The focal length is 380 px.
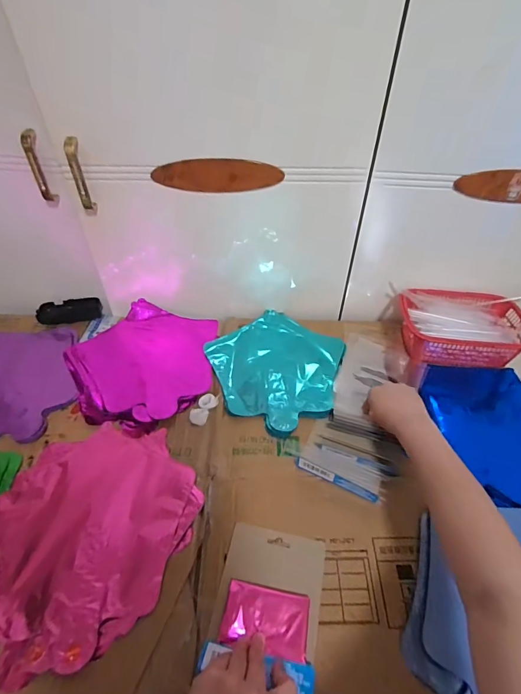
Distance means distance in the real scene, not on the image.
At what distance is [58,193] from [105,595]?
56.5 cm

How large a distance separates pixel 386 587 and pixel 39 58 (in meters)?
0.763

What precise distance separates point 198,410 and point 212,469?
0.098 m

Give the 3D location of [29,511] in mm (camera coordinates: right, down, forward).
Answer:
(-288, 205, 493)

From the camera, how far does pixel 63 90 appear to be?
1.632 feet

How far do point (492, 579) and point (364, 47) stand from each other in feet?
2.403

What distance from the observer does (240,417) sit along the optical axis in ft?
1.950

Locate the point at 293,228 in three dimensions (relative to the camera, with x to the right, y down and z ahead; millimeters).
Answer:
(60, -213, 673)

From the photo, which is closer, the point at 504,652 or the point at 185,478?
the point at 504,652

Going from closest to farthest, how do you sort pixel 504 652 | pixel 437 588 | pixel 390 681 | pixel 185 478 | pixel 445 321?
pixel 504 652
pixel 390 681
pixel 437 588
pixel 185 478
pixel 445 321

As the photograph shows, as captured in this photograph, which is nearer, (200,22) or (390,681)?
(390,681)

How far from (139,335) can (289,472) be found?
38.3 centimetres

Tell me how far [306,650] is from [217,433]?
27.7cm

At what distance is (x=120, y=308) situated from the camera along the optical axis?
2.457ft

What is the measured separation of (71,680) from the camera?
0.398 meters

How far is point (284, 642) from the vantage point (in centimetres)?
41.0

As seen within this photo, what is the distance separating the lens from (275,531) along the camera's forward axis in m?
0.488

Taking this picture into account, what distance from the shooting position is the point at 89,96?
0.514m

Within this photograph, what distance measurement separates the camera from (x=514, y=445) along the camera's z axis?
0.577 m

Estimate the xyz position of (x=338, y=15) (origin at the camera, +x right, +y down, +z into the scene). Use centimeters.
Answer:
(12.3, -52.1, 58.0)

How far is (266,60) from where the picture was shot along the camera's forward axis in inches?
23.57

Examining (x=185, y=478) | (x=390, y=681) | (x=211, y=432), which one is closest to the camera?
(x=390, y=681)

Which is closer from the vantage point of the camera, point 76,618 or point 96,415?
point 76,618
